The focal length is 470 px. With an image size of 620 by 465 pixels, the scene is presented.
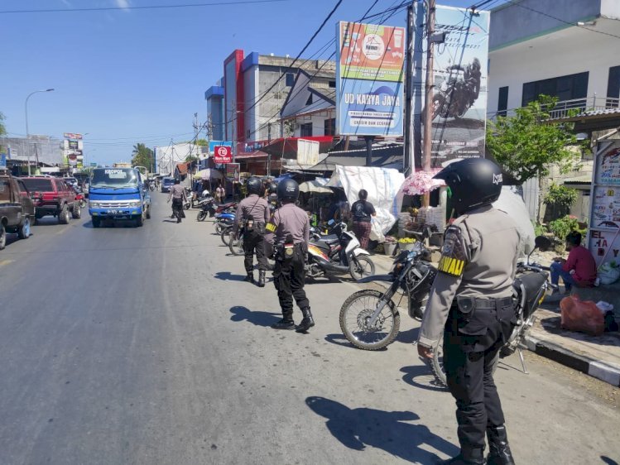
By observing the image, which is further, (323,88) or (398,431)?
(323,88)

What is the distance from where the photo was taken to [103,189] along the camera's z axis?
17.3m

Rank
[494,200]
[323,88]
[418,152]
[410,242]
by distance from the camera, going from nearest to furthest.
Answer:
1. [494,200]
2. [410,242]
3. [418,152]
4. [323,88]

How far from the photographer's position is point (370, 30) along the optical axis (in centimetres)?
1401

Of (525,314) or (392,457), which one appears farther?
(525,314)

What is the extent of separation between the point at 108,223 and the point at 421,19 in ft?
45.6

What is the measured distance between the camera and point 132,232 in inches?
642

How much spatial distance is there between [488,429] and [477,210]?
4.53 feet

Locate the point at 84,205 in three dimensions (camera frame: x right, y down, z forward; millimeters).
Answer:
(-15908, -1902, 33015)

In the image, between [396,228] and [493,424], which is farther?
[396,228]

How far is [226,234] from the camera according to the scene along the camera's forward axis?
13768mm

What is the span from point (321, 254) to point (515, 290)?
5.46m

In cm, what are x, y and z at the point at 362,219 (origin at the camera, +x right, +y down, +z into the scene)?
(130, -31, 1141)

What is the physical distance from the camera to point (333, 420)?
363cm

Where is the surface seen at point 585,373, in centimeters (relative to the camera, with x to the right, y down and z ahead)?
(287, 147, 486)

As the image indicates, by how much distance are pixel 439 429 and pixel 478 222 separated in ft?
5.68

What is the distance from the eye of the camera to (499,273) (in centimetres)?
280

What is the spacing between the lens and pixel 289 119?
3334cm

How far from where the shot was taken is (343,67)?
1407 centimetres

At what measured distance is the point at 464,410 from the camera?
2.81 meters

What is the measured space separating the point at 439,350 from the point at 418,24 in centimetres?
1111

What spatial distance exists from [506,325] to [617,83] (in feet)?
73.3

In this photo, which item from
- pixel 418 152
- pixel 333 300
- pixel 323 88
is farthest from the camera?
pixel 323 88
